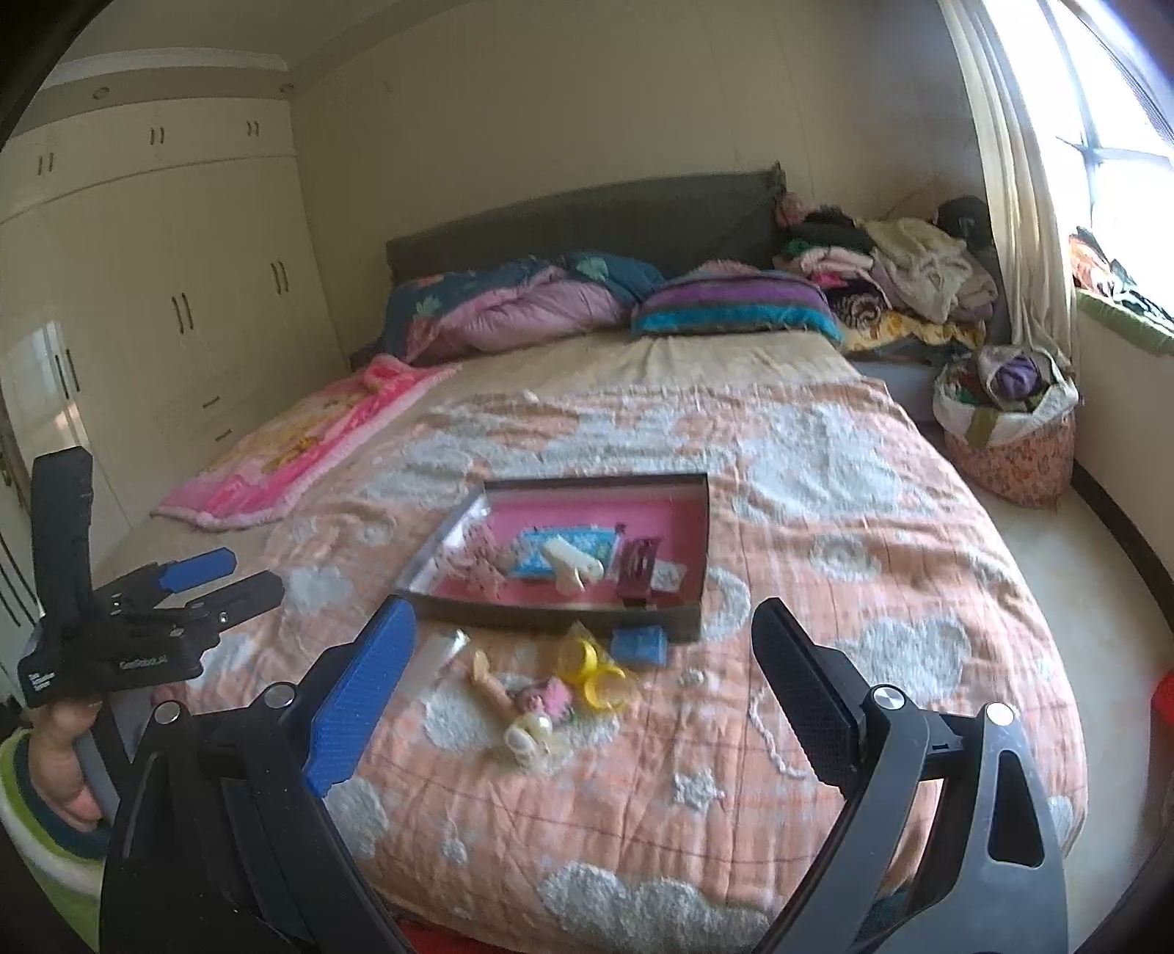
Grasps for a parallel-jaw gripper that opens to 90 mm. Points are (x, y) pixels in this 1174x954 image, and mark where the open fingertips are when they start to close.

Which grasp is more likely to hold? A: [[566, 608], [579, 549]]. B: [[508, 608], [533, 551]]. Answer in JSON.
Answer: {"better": "A", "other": "misses"}

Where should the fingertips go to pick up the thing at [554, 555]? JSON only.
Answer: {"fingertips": [[544, 601], [602, 558]]}

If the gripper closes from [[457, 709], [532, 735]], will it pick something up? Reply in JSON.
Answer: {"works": false, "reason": "finger_hits_object"}

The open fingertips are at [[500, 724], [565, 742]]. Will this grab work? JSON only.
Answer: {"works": true}

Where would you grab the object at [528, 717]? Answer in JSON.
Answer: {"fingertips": [[511, 764], [569, 684]]}

